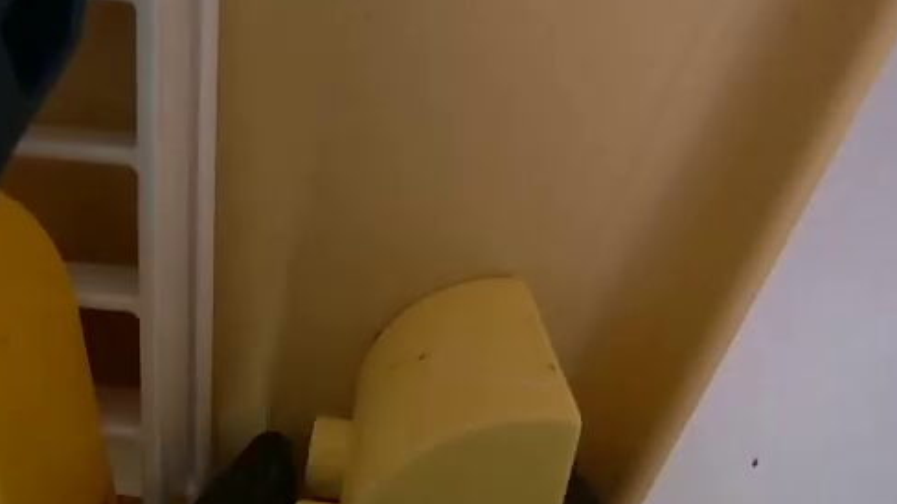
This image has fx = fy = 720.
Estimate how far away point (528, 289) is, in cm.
8.9
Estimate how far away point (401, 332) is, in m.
0.087
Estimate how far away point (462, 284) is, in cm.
8.9
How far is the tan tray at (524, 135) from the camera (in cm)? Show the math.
Physical size: about 7.2 cm
Endpoints: (220, 130), (837, 142)
Size in pixels = sqrt((837 - 220)^2 + (142 - 130)^2) = 617 px
Distance from the camera = focal length * physical size / size in pixels = 720 * 7.2 / 617 = 8.4 cm
